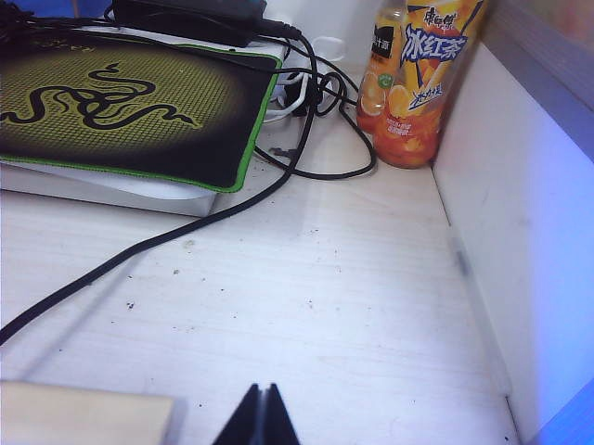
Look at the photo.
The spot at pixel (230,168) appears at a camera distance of 28.1 centimetres.
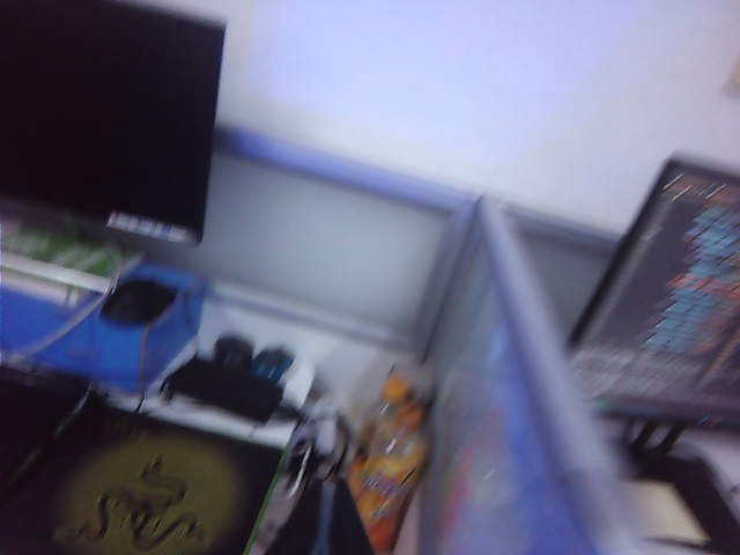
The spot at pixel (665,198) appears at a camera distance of 59.9 centimetres.
